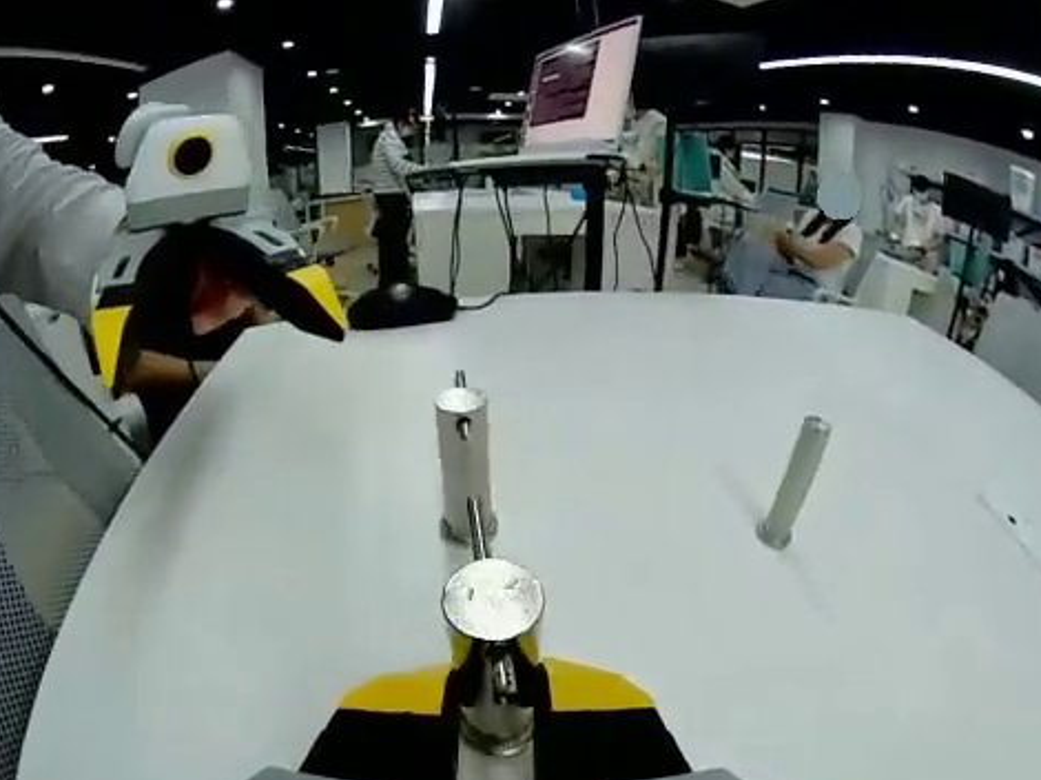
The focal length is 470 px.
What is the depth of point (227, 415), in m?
0.30
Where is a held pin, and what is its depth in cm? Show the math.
Pixel: (492, 599)
Opposite edges: (448, 623), (537, 631)
Span in pixels = √((537 − 448)² + (631 − 623)²) = 89 px
True span ≈ 1.8 cm
Depth = focal length × true span / span in pixels = 470 × 1.8 / 89 = 9.5 cm
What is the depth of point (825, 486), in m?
0.22
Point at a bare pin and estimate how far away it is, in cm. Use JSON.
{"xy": [794, 484], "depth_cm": 16.9}
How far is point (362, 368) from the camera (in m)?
0.36
